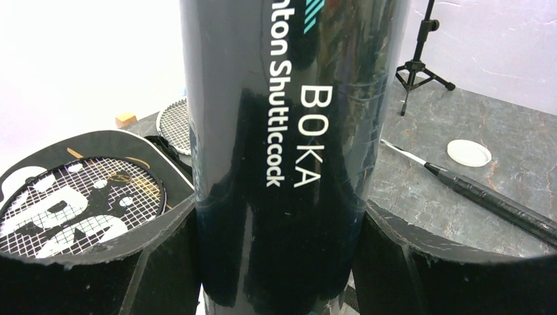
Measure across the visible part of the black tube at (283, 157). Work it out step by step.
Actual size: about 5.8 cm
Endpoints: (192, 157), (376, 157)
Size in the image = 376 - 192 = 184 px
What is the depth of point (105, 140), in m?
0.507
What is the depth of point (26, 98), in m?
0.478
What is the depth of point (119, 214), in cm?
38.6
